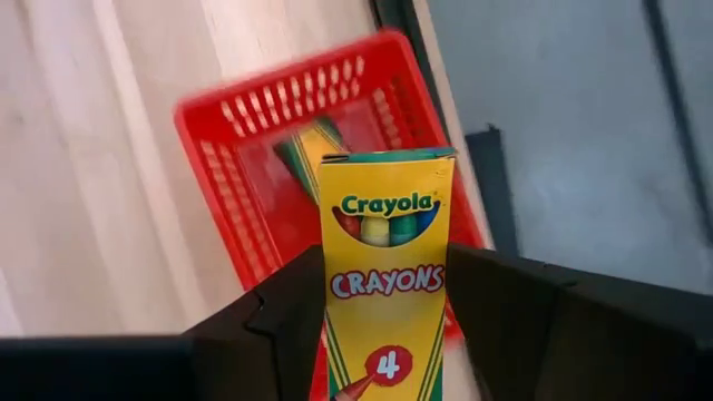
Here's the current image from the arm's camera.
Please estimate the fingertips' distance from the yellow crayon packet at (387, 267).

around 1.0 cm

